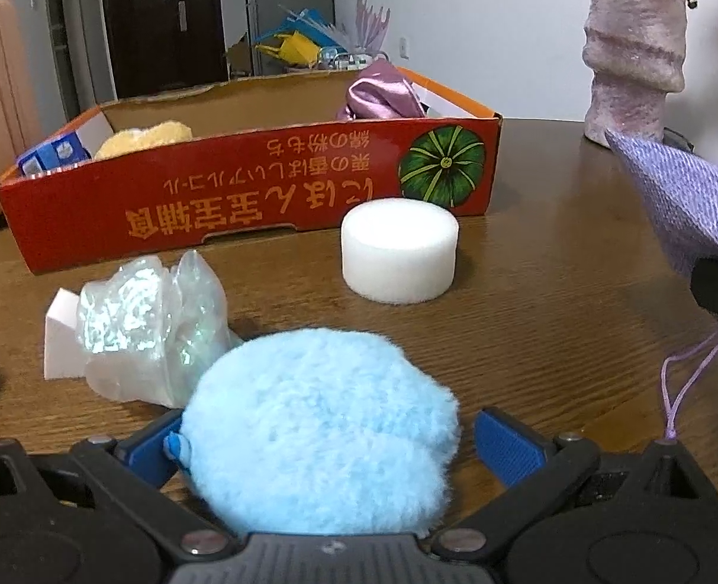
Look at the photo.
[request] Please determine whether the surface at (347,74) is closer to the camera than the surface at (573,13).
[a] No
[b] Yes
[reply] b
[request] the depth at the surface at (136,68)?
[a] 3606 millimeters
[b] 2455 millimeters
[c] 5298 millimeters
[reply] a
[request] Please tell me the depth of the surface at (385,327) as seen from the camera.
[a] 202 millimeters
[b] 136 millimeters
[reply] a
